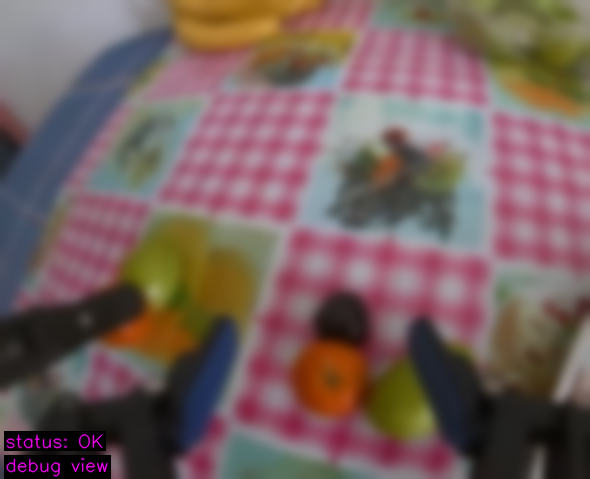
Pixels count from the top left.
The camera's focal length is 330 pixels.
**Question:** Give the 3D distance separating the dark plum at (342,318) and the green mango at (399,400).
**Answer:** approximately 1.9 inches

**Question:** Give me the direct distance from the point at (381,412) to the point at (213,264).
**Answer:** approximately 5.3 inches

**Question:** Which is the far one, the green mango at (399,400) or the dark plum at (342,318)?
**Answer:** the dark plum

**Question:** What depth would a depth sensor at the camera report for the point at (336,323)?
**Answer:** approximately 5.9 inches

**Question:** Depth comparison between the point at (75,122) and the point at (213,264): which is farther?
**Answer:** the point at (75,122)

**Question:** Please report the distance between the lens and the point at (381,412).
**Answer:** approximately 4.7 inches

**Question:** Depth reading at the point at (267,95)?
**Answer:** approximately 10.4 inches

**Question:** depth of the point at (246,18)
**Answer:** approximately 11.8 inches

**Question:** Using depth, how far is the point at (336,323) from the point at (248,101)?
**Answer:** approximately 8.3 inches

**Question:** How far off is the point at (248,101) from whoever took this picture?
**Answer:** approximately 10.5 inches

